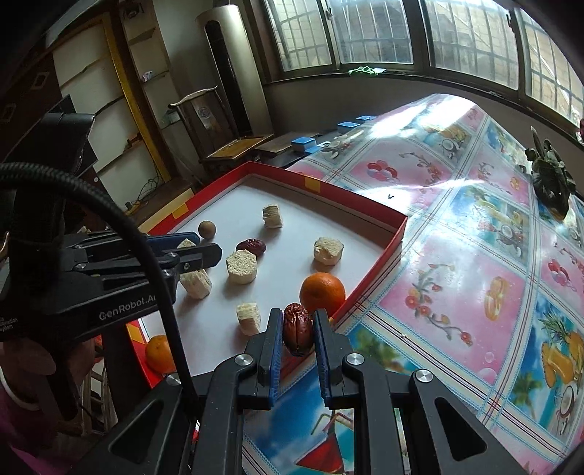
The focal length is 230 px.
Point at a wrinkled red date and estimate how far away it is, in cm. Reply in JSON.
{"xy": [296, 330], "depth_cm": 11.3}
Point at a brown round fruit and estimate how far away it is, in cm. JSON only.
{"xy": [207, 230], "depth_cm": 25.2}
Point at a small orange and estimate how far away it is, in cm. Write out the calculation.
Pixel: (321, 291)
Edge pixels: (299, 292), (345, 296)
Apparent size = sqrt((345 - 299)^2 + (296 - 292)^2) = 46 px
True size ≈ 3.4 cm
Depth = focal length * true size / apparent size = 230 * 3.4 / 46 = 17.0 cm
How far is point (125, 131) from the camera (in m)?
1.243
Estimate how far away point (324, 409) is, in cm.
13.1
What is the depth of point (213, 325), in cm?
18.8
